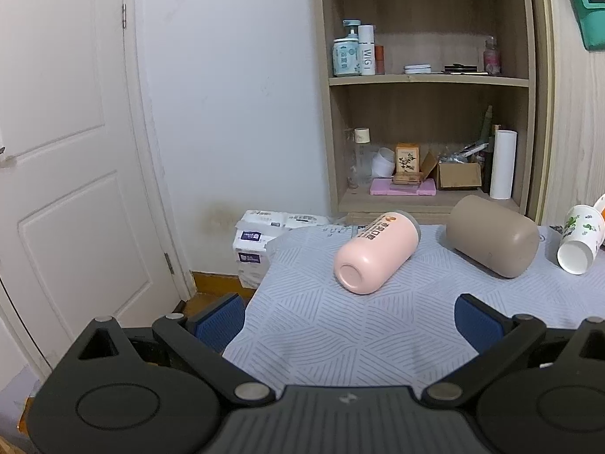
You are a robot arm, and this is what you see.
Question: To swap the taupe cup at [493, 235] and the pink cup at [375, 253], which way should someone at the camera slide the taupe cup at [493, 235], right or left?
Answer: left

Question: One person says the pink cup at [375, 253] is left of the white leaf-print paper cup at [581, 239] in the camera view; another says right. Which word did the correct person use: left or right?
Answer: left

Question: If this photo were printed mirror-reversed across a two-page spread, which page would the taupe cup at [493, 235] be on, right or left?
Answer: left

